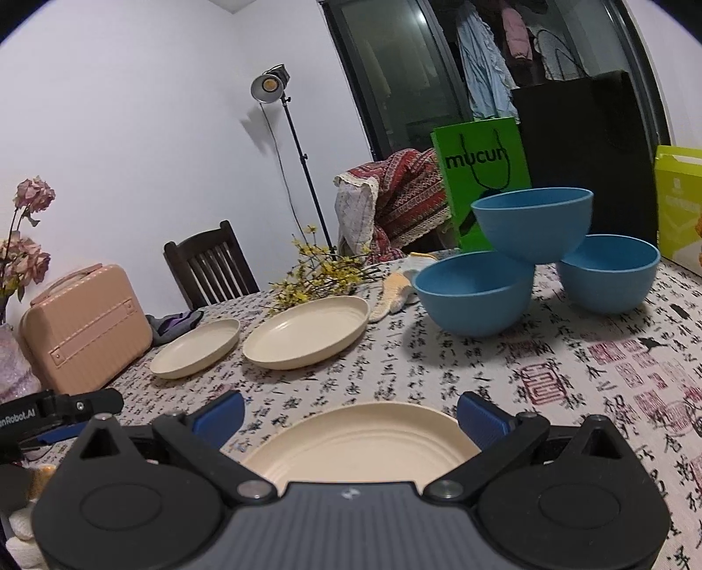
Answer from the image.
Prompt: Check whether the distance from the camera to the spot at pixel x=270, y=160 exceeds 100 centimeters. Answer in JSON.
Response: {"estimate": true}

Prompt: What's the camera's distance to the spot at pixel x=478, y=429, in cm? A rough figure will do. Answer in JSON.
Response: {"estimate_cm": 11}

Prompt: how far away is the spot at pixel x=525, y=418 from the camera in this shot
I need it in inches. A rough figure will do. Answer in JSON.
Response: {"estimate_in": 3}

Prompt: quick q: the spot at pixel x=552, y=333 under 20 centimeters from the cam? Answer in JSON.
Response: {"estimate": false}

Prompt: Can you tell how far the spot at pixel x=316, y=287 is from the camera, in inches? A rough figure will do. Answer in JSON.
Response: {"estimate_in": 27}

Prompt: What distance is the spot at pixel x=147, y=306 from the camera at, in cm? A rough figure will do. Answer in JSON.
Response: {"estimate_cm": 92}

